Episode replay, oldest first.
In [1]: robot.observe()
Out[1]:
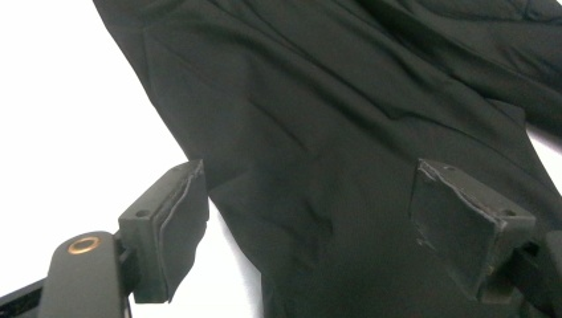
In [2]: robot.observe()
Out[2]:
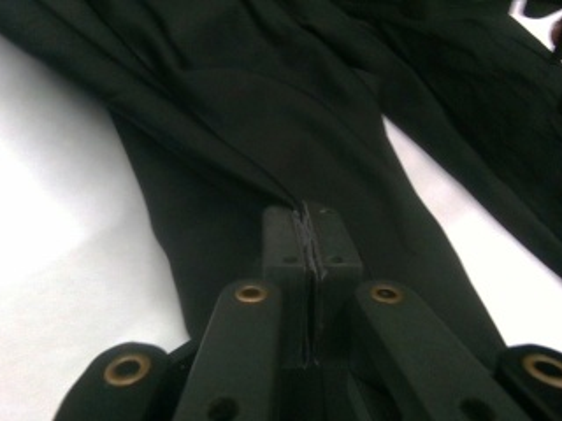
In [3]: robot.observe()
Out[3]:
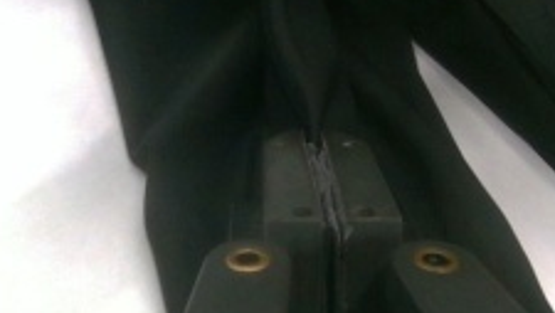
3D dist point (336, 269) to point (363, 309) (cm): 0.7
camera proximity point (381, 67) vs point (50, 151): point (50, 151)
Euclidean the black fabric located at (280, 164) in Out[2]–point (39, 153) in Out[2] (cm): 9.5
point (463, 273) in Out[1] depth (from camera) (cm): 7.3
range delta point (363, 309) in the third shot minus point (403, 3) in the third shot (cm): -12.9
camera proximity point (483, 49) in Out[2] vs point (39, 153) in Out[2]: point (39, 153) in Out[2]
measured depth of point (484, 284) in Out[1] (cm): 6.7
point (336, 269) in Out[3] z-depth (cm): 8.1
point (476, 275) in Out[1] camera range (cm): 6.8
